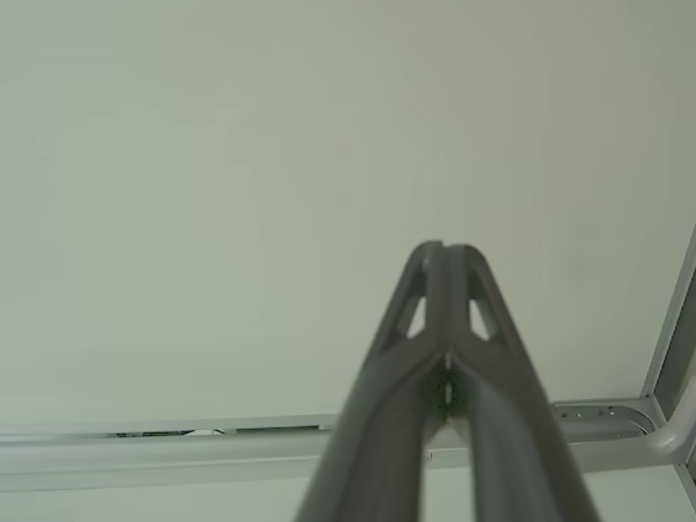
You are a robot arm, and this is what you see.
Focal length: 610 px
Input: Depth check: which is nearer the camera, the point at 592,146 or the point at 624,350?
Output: point at 592,146
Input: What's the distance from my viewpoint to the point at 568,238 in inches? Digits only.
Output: 29.9
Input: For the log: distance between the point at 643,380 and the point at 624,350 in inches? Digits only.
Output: 3.2
